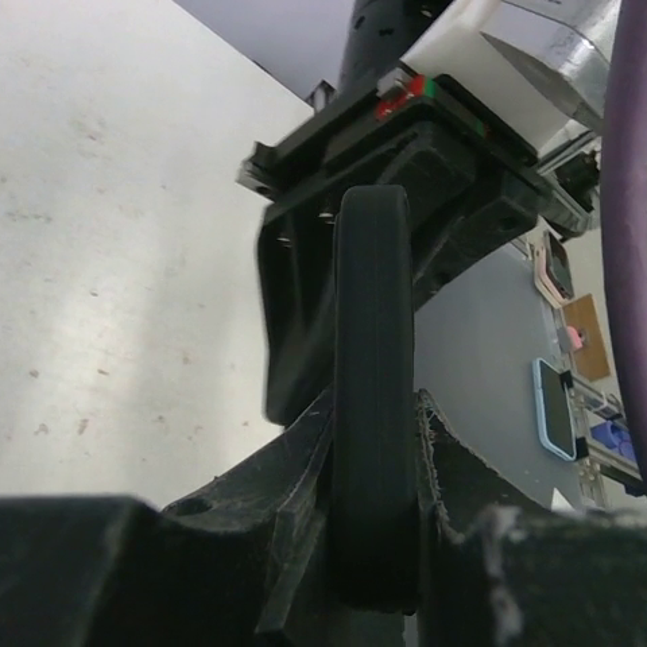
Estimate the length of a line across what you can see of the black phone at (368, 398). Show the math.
True size ≈ 1.1 cm
Edges: (334, 398), (414, 398)
Size in the image = 414 - 334 = 80 px
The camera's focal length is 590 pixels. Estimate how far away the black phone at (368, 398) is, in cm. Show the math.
Depth = focal length * true size / size in the image = 590 * 1.1 / 80 = 8.1 cm
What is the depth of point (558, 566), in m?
0.032
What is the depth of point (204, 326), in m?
0.483
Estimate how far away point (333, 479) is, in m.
0.084
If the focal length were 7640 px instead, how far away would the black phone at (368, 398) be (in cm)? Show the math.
Depth = focal length * true size / size in the image = 7640 * 1.1 / 80 = 105.0 cm
